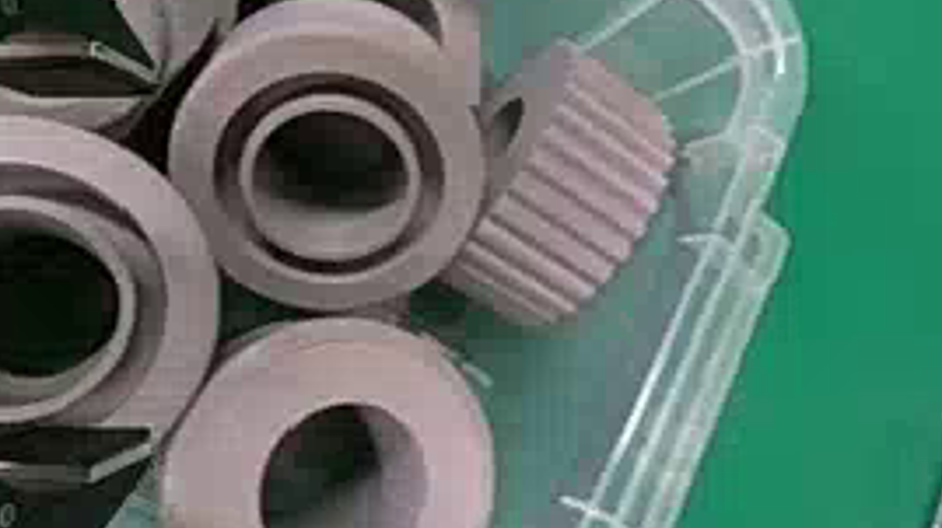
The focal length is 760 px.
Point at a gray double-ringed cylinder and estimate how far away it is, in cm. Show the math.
Pixel: (327, 152)
Edges: (255, 19), (404, 292)
Apparent span = sqrt((404 - 255)^2 + (292 - 19)^2) = 311 px
Actual span ≈ 9.8 cm
Depth = focal length * actual span / apparent span = 760 * 9.8 / 311 = 23.9 cm
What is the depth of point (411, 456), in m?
0.234
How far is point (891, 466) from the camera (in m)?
0.450
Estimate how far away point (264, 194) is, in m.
0.249
